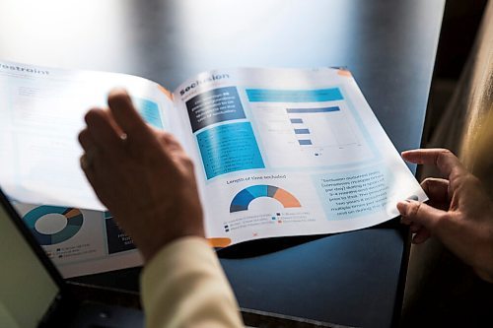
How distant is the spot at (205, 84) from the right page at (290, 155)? About 0.142 metres.
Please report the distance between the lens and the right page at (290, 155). About 0.977 metres.
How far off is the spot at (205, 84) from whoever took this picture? About 1.050 metres.
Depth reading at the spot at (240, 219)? About 0.899 metres.
